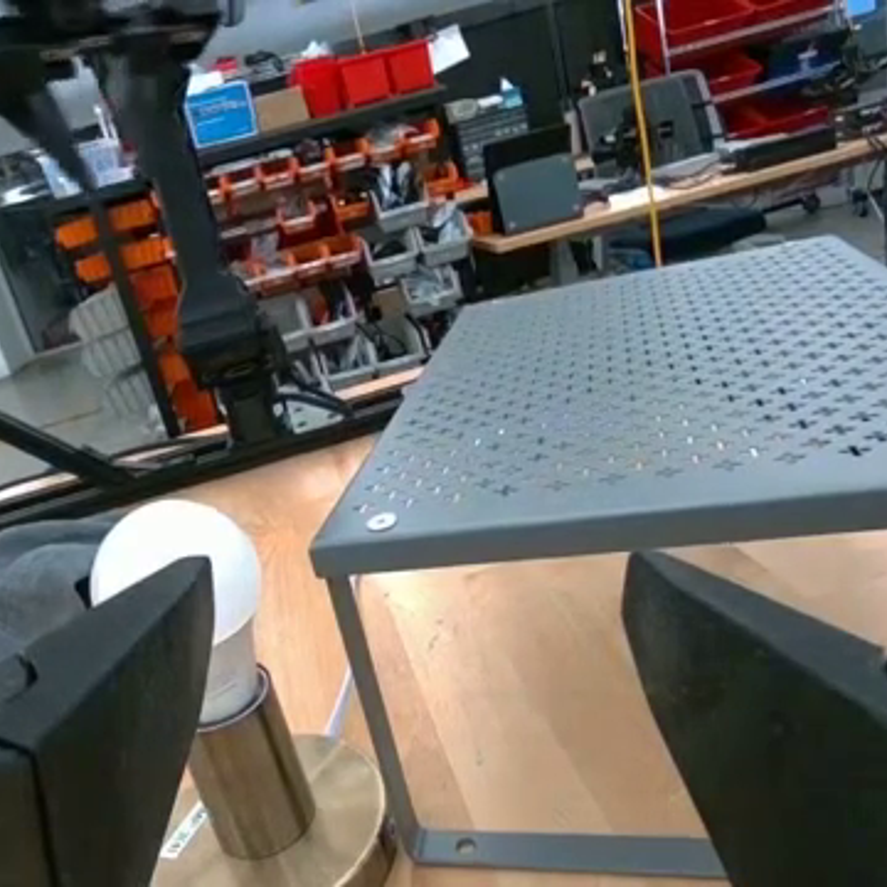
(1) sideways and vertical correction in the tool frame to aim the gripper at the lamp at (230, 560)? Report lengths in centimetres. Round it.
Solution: left: 5 centimetres, then down: 7 centimetres
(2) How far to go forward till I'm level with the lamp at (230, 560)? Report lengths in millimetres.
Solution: 145 millimetres
